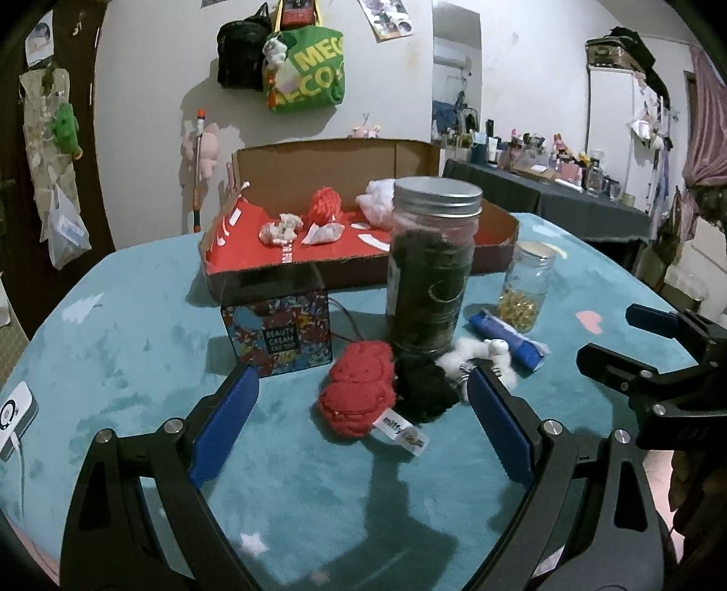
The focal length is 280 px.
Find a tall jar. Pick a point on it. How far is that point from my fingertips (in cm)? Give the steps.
Where the fingertips would meet: pixel (360, 363), depth ≈ 13.1 cm
Tall jar: pixel (435, 214), depth ≈ 14.7 cm
Ahead = object depth - fingertip depth = 14.7 - 13.1 = 1.6 cm
Right of the fingertips ≈ 4.1 cm
Down from the fingertips ≈ -7.6 cm
Straight-line distance = √(ahead² + right² + down²) = √(1.6² + 4.1² + (-7.6)²) = 8.8 cm
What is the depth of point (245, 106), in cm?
95.8
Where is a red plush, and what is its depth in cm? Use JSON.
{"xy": [359, 393], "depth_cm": 15.0}
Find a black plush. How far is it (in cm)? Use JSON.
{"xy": [425, 393], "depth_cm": 15.3}
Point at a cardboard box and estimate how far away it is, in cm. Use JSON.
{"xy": [284, 175], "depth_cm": 44.5}
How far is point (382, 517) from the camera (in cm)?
10.9
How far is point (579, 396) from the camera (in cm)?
16.1
